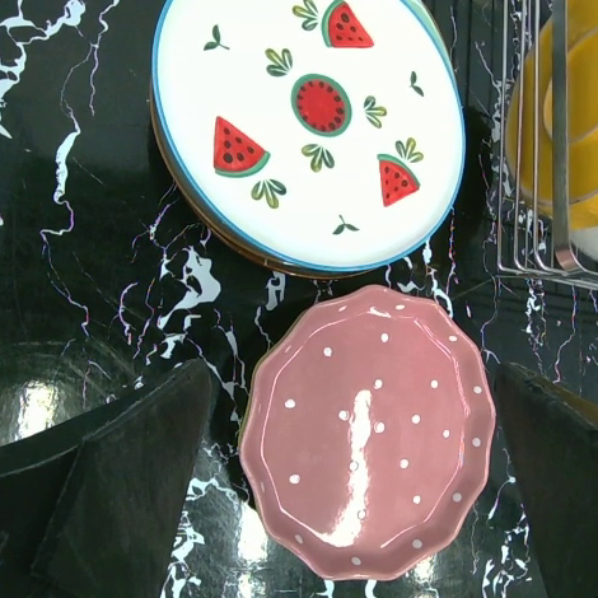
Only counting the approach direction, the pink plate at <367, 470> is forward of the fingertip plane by 5.6 cm.
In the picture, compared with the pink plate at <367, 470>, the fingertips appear higher.
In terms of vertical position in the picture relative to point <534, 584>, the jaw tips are further up.
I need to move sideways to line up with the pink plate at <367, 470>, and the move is 0.5 cm right.
